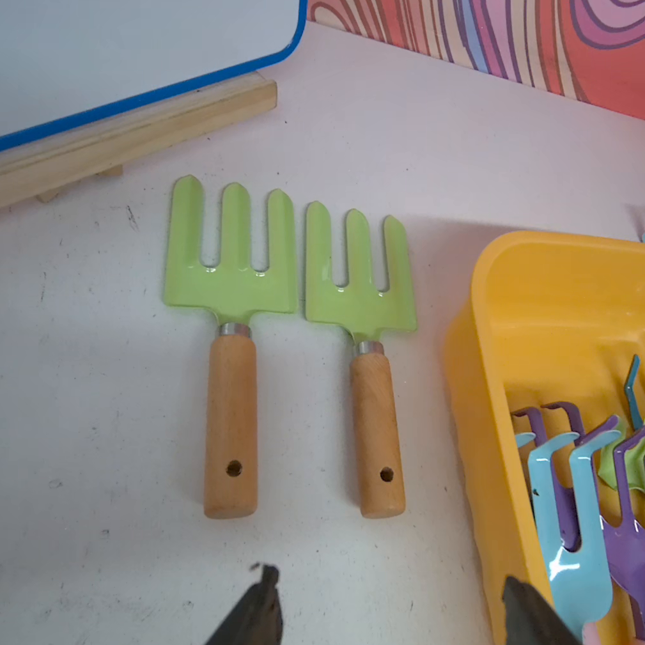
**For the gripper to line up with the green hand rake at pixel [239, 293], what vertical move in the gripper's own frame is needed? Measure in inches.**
0.6 inches up

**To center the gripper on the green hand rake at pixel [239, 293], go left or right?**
left

